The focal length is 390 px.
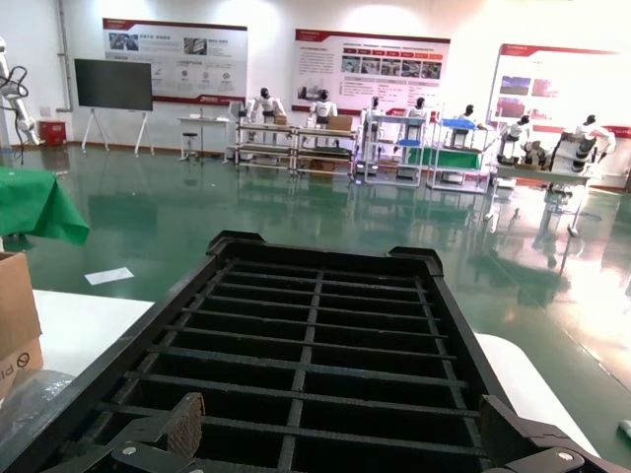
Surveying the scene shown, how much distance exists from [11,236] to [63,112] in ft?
16.49

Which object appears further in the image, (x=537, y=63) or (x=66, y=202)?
(x=537, y=63)

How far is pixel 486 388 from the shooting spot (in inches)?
12.77

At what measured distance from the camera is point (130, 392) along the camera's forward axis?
12.43 inches

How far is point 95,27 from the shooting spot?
6.51 metres

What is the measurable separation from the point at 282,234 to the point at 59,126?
220.70 inches

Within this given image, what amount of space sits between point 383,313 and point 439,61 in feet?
22.05

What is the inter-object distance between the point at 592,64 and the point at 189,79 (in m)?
6.45

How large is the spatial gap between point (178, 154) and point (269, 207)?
3412 millimetres

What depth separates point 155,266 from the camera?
2674 mm

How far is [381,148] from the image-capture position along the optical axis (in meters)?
6.26

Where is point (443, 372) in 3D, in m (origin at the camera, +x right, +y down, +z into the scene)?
(0.125, 0.133, 0.383)

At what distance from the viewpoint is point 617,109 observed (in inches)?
233.36

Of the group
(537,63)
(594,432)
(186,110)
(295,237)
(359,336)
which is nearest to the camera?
(359,336)

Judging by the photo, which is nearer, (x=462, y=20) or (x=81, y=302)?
(x=81, y=302)

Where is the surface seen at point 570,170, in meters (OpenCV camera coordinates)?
(2.724, -0.736, 4.123)

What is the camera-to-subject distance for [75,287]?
2270 mm

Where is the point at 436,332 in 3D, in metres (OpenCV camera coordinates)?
(0.140, 0.110, 0.454)

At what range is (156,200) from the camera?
443.5 cm

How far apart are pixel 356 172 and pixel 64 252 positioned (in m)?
4.72

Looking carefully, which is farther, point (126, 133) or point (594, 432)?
point (126, 133)

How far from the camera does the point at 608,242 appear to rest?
4265 millimetres

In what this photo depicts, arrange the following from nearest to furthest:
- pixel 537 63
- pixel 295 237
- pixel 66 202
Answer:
pixel 66 202, pixel 295 237, pixel 537 63
